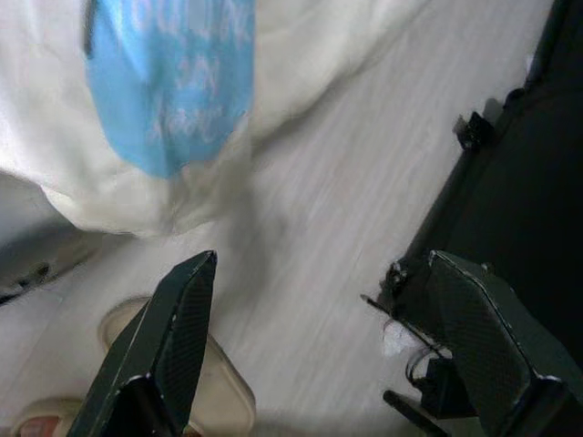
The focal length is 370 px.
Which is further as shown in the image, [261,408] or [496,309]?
[261,408]

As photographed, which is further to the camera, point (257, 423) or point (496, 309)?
point (257, 423)

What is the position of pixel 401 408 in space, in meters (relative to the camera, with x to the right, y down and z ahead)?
(0.220, 0.389, 0.721)

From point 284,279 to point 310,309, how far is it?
3.16 inches

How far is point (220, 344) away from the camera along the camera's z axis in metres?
0.58

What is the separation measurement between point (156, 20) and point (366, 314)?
67.7cm

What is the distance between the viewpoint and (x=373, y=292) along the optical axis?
0.70 metres

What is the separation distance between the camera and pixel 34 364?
47.8 cm

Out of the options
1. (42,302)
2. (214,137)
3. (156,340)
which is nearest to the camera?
(156,340)

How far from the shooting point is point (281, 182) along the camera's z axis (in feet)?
1.95

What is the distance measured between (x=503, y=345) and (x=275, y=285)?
54.7cm

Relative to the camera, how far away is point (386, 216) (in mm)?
689

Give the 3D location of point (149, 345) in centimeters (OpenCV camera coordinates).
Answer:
(-2.7, 2.6, 7.0)

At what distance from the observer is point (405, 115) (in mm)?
679

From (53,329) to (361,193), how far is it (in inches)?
20.24

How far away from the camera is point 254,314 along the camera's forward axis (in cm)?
60.0

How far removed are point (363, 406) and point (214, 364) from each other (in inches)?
13.65

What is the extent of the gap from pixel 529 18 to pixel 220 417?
999 mm

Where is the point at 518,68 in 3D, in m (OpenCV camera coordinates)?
(0.494, -0.313, 0.784)

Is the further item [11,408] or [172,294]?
[11,408]

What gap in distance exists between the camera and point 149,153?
115mm

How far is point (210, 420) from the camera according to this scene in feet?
1.84

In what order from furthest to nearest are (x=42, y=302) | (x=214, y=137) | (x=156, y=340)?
(x=42, y=302) > (x=214, y=137) > (x=156, y=340)
